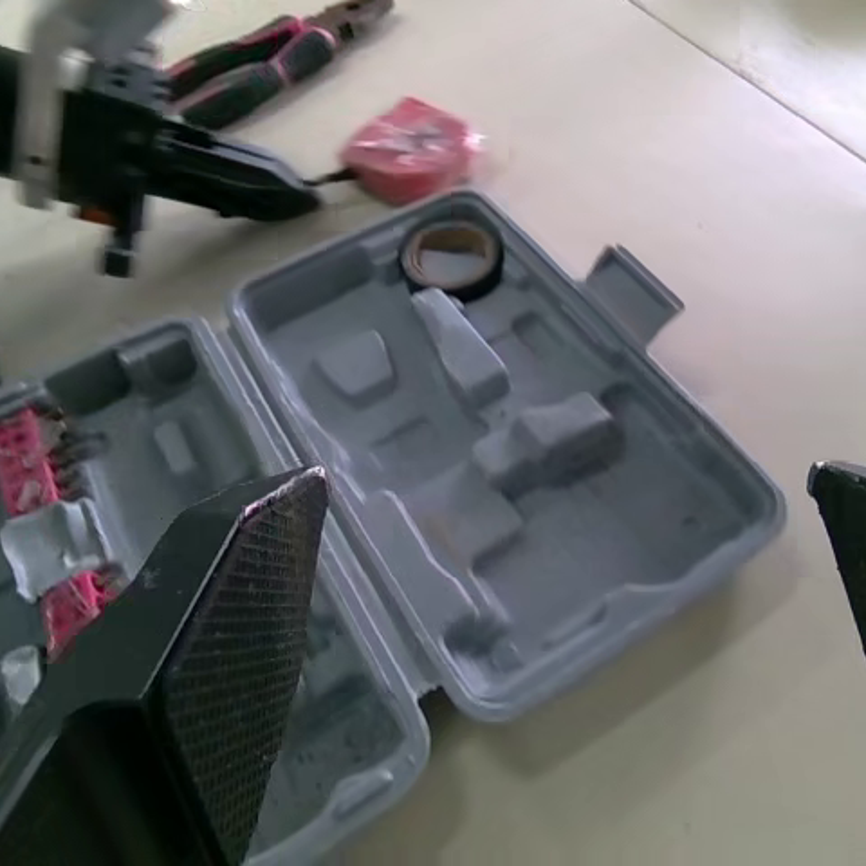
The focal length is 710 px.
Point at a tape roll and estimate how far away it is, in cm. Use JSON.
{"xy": [455, 239], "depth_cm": 30.2}
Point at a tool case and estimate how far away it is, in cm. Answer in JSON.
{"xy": [538, 497], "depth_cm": 24.2}
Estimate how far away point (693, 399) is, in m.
0.242
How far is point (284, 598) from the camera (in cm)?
8.5
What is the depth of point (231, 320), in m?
0.270
